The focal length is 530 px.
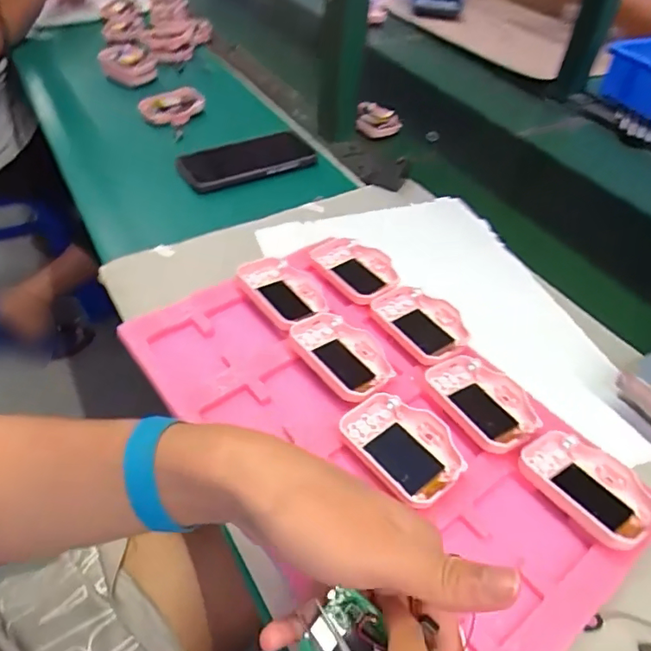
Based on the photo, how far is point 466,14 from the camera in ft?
3.947

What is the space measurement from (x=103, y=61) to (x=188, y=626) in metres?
0.786

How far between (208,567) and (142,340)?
0.707 feet

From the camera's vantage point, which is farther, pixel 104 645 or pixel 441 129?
pixel 441 129

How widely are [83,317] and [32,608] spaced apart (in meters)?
1.036

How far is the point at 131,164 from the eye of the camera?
694mm

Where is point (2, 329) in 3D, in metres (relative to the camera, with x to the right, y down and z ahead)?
(-0.876, 0.011, 1.445)

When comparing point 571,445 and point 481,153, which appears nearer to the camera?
point 571,445

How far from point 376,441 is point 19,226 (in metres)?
1.426

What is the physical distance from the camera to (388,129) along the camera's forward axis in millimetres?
768

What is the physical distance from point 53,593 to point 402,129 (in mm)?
684

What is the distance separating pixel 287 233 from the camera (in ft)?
1.904

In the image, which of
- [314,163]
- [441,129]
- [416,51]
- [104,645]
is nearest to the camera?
[104,645]

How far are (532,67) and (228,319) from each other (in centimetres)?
119.7

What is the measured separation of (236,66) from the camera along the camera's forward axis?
0.873 meters

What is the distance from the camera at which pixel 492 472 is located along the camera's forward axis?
36.9cm

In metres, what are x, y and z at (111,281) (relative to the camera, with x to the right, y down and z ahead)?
(-0.207, -0.042, 0.516)

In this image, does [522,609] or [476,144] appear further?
[476,144]

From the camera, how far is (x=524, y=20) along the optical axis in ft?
3.983

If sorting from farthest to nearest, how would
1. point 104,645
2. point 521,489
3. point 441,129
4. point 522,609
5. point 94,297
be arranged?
point 94,297
point 441,129
point 104,645
point 521,489
point 522,609

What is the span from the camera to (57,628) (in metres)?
0.413

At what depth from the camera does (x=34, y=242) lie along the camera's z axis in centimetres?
148.4

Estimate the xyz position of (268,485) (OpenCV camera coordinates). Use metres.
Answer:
(-0.026, 0.073, 0.245)
